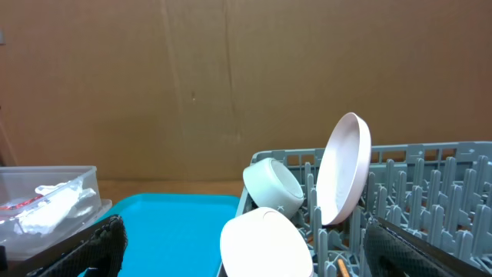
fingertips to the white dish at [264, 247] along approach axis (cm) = 11.1
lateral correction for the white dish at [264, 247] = right
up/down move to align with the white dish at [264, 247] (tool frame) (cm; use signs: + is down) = 13.4
